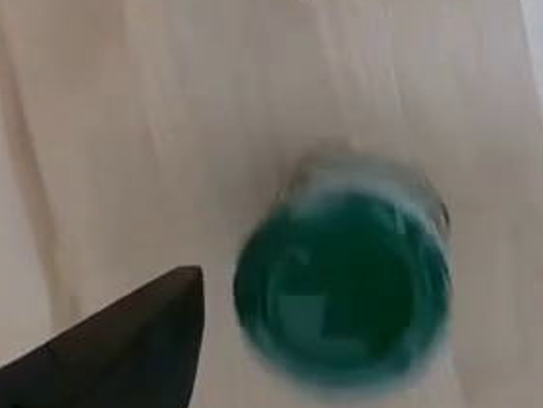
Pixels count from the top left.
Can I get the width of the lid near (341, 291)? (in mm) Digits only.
43
